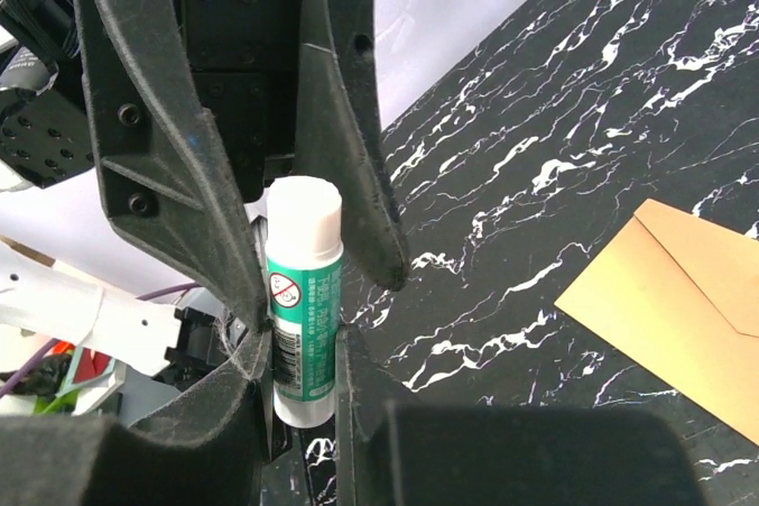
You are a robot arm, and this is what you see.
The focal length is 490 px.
grip width for the glue stick at column 304, row 246	0.7 in
the small white cap at column 304, row 201 - width	0.6 in
distance the glue stick at column 304, row 246 to the smooth orange-brown paper envelope at column 691, row 294	13.2 in
